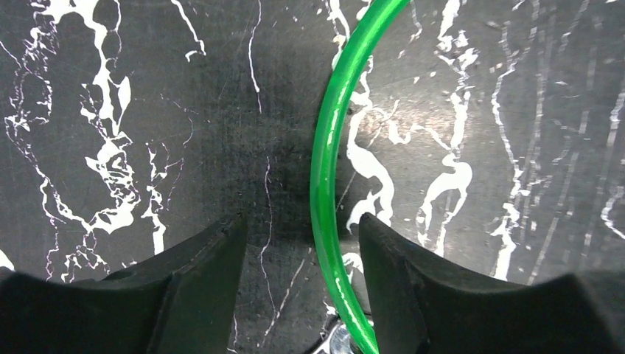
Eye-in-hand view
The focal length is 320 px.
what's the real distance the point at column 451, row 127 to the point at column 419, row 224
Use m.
Roughly 0.052 metres

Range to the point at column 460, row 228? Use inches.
Roughly 6.6 inches

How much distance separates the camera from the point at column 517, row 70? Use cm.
Roughly 15.1 centimetres

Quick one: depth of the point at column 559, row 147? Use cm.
Roughly 15.7 centimetres

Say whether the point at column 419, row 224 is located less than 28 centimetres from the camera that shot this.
Yes

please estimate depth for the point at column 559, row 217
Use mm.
Roughly 164 millimetres

